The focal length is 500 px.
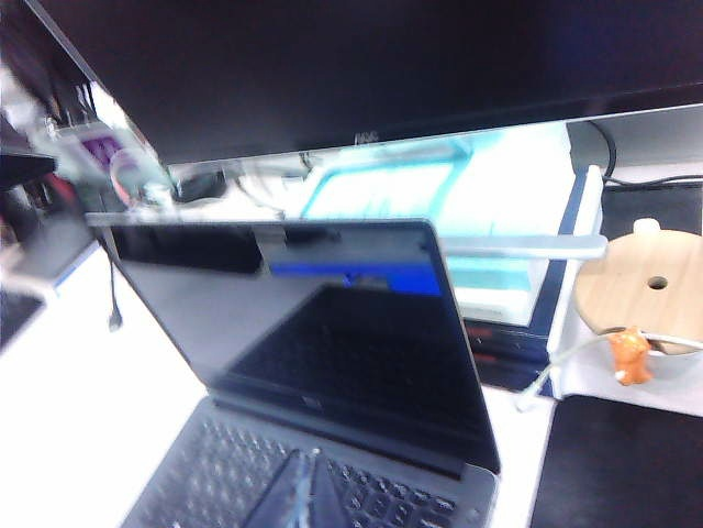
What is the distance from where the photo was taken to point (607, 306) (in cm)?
34.3

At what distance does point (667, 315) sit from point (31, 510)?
624 millimetres

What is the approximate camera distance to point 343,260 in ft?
0.963

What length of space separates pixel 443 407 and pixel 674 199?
32.2 cm

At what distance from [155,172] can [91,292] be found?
241 mm

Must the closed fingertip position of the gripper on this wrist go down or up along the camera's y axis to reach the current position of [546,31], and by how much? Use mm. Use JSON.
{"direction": "up", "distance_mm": 171}

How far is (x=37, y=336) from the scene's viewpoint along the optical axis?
2.536 feet

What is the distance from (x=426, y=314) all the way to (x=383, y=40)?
184 mm

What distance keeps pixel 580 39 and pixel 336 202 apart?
29.0 cm

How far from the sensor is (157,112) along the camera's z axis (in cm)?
48.3

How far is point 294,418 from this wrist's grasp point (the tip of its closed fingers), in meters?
0.383

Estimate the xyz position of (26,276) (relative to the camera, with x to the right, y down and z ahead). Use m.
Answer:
(-0.617, 0.027, 0.935)

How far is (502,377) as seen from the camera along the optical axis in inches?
16.25

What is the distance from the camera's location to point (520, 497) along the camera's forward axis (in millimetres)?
360

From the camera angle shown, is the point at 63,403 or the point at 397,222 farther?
the point at 63,403

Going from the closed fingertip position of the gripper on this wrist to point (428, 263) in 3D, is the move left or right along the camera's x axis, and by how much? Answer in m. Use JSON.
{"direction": "right", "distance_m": 0.047}

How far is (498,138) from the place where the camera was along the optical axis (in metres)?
0.491

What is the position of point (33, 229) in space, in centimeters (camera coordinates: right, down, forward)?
(-69.6, -7.1, 107.7)

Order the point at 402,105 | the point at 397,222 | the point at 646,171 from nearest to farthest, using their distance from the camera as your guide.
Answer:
1. the point at 397,222
2. the point at 402,105
3. the point at 646,171

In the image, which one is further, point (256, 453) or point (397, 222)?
point (256, 453)

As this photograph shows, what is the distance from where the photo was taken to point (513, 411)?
1.326 ft

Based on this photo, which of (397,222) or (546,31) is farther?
(546,31)

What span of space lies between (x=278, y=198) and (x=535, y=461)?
0.538 metres

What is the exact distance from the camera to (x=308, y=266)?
0.313 metres

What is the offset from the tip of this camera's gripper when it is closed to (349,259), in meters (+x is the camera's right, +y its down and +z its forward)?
(0.004, -0.039, 0.195)

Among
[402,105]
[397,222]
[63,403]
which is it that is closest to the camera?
[397,222]

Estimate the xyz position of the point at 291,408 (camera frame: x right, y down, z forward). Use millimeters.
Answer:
(-61, 135, 462)
